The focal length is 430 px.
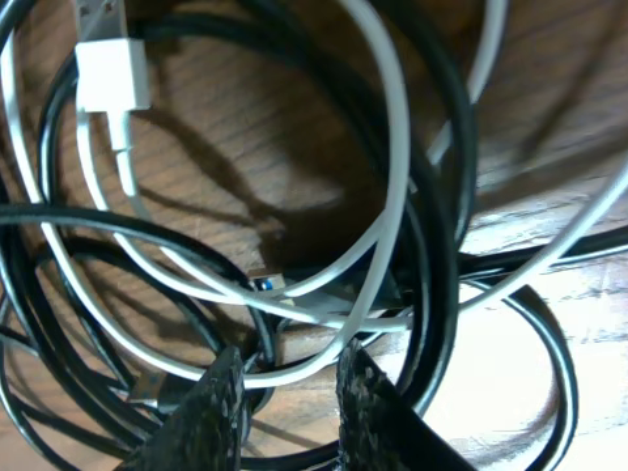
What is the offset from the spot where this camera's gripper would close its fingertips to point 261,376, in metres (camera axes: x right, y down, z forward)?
(-0.008, 0.007, 0.029)

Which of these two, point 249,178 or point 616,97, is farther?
point 249,178

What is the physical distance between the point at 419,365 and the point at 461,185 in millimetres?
39

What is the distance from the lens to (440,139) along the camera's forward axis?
0.298 ft

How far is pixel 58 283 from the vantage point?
0.466 feet

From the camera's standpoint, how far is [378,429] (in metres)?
0.063

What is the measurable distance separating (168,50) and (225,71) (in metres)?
0.015

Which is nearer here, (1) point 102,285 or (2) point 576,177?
(2) point 576,177

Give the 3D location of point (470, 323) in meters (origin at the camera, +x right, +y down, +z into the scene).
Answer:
(0.040, 0.023, 0.113)

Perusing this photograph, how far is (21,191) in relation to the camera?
12.7 cm

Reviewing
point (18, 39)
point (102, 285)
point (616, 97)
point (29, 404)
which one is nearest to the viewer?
point (616, 97)

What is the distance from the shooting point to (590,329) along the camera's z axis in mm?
107

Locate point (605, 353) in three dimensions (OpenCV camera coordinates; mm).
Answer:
(71, 29, 109)

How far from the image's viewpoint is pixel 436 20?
0.083 meters

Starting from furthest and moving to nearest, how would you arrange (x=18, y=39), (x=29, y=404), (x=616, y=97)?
(x=29, y=404), (x=18, y=39), (x=616, y=97)

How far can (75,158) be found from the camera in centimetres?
11.7

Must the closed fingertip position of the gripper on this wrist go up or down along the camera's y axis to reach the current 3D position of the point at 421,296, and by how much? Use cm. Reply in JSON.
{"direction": "up", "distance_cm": 2.2}

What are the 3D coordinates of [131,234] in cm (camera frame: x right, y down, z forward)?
(-4.0, 0.0, 8.9)

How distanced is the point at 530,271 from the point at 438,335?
2.3 cm

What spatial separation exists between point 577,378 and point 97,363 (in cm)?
15.8

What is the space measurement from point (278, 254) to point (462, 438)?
8.1 centimetres

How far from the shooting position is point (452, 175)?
0.312 feet

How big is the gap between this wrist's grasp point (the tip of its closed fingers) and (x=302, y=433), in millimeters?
65

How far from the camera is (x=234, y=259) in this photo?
121 millimetres

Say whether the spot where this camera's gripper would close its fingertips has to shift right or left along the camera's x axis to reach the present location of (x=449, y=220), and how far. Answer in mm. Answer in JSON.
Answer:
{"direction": "right", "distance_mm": 33}

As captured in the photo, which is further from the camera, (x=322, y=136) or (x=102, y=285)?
(x=102, y=285)

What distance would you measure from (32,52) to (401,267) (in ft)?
0.355
